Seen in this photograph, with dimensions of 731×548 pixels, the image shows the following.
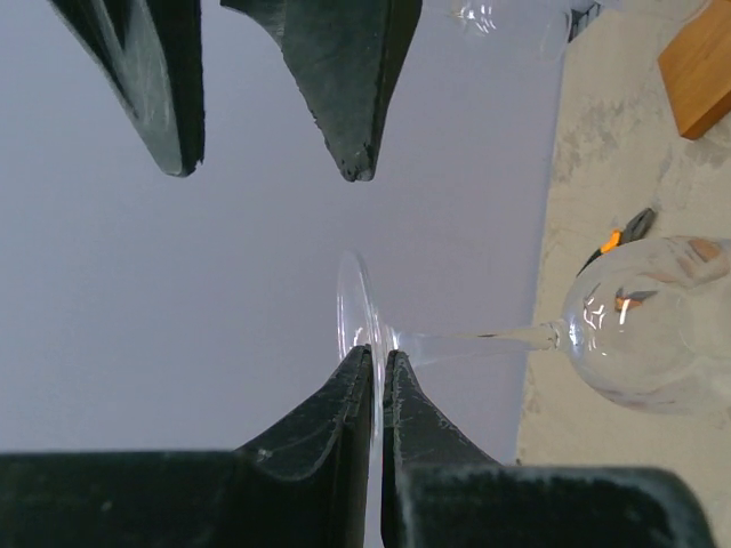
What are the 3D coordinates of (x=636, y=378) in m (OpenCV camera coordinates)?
(0.094, 0.036, 0.162)

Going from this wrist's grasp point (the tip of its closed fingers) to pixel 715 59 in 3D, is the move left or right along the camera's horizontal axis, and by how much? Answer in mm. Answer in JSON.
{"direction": "right", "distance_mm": 327}

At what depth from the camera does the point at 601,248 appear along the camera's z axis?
0.582 metres

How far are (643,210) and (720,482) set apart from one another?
0.915 feet

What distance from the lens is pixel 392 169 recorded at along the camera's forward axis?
2.423 feet

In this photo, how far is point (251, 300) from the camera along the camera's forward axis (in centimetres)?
69.5

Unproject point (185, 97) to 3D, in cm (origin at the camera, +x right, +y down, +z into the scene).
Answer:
(-4.4, -4.3, 12.4)

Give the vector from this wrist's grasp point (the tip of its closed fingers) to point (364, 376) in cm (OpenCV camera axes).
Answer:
(-0.5, -0.1, -3.1)

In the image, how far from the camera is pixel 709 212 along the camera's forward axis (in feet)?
1.432

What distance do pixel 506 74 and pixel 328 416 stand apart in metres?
0.805

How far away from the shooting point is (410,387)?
0.353ft

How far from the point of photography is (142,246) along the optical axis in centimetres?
67.2

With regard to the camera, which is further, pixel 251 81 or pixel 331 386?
pixel 251 81

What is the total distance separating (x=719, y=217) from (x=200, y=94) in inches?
18.60

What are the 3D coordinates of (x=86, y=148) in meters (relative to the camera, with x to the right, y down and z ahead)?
(-0.360, -0.162, 0.665)

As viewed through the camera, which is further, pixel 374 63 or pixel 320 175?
pixel 320 175

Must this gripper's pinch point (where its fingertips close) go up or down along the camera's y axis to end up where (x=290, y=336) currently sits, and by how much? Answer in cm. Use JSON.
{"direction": "down", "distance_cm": 6.2}

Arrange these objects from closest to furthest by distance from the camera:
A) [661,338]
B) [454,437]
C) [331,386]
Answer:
[454,437] < [331,386] < [661,338]

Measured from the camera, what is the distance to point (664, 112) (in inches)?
20.66

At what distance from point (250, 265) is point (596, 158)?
497 mm

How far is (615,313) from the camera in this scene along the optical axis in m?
0.167

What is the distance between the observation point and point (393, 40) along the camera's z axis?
0.174 m

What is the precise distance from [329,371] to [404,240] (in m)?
0.221

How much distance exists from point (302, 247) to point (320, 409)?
623mm

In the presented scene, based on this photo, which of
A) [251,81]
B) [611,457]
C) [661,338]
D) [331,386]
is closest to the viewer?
[331,386]

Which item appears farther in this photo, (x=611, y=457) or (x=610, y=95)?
(x=610, y=95)

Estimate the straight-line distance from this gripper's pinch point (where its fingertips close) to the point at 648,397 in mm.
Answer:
97
